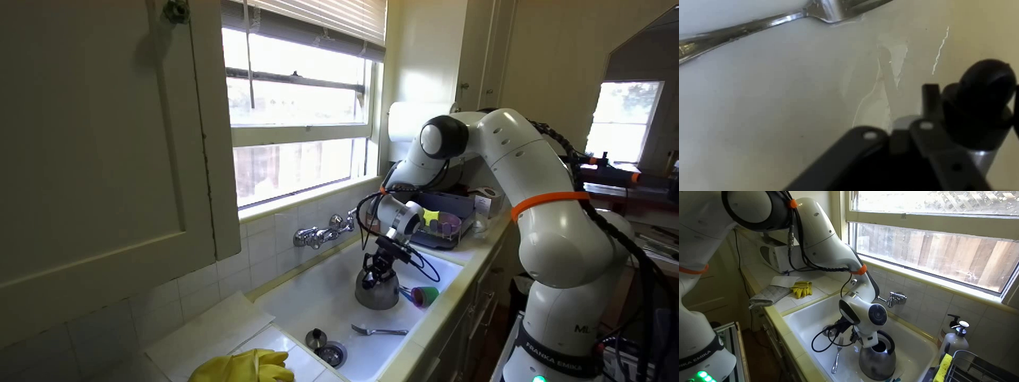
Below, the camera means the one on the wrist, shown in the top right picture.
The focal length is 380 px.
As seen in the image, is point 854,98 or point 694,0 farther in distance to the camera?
point 854,98

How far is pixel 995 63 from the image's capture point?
157 millimetres

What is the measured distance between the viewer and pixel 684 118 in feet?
0.864

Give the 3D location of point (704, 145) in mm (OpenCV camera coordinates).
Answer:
(-93, 32, 267)

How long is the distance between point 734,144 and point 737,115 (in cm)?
1.9

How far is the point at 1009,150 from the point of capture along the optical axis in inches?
13.45

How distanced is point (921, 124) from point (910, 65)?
0.636 ft

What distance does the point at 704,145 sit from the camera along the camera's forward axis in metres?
0.267

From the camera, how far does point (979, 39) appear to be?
13.23 inches

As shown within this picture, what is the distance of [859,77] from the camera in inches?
11.83

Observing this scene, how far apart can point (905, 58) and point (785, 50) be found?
0.319ft

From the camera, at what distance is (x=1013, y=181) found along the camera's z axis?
0.342 meters

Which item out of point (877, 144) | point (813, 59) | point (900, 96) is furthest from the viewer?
point (900, 96)

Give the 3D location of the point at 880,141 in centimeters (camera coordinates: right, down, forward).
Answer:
(1.0, 1.4, 11.7)

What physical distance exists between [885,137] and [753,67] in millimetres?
178

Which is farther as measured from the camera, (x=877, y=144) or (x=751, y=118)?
(x=751, y=118)

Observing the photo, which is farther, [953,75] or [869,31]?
[953,75]

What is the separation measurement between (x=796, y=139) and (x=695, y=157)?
64 mm

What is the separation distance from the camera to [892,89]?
30.9 centimetres

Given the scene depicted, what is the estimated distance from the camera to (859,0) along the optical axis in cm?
29.3

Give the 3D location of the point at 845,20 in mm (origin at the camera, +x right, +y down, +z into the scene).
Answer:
(-3, -58, 292)

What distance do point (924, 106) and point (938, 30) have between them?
0.194 m

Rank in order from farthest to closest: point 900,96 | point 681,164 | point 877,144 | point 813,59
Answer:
point 900,96
point 813,59
point 681,164
point 877,144
